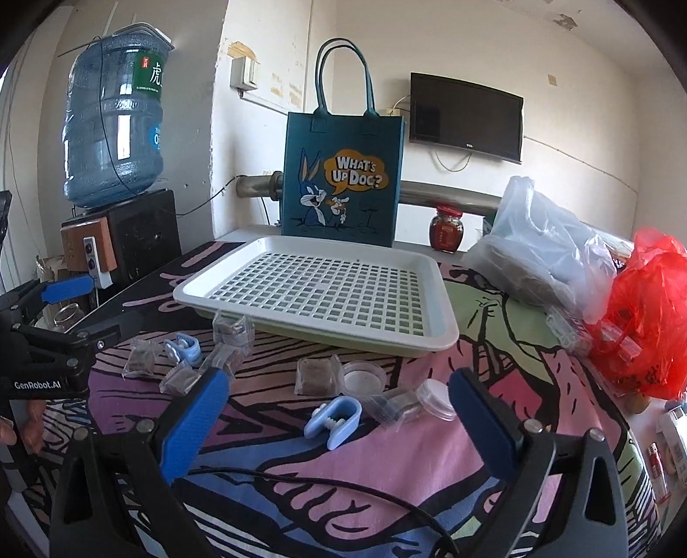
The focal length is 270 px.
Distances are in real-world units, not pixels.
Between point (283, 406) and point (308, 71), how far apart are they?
1.345 m

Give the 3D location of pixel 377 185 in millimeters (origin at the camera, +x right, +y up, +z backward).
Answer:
(72, 198, -541)

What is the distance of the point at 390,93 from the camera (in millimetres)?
1346

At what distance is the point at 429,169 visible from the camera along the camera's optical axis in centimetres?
153.5

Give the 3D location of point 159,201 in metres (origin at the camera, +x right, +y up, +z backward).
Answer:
(-0.417, 0.182, -0.485)

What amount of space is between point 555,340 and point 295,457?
0.342 metres

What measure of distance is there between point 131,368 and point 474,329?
378 millimetres

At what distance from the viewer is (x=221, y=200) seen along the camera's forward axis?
23.92 inches

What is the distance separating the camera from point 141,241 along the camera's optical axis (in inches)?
17.31

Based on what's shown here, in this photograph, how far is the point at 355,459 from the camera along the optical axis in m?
0.150

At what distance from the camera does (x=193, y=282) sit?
300 mm

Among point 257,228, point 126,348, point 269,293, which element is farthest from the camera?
point 257,228

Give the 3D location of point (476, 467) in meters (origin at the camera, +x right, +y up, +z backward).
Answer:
(0.096, -0.131, -0.137)

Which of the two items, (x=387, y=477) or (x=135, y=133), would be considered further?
(x=135, y=133)

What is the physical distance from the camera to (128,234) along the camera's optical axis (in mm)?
397

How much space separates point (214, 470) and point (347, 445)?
9.5 cm

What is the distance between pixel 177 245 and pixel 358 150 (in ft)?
1.602

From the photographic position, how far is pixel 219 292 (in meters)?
0.330

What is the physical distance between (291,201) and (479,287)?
43.2cm

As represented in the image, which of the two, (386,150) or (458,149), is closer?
(386,150)

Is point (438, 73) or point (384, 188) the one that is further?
point (438, 73)

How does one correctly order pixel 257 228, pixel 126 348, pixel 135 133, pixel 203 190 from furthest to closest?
pixel 257 228 → pixel 203 190 → pixel 135 133 → pixel 126 348

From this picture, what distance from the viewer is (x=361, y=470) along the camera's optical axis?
14.2 centimetres
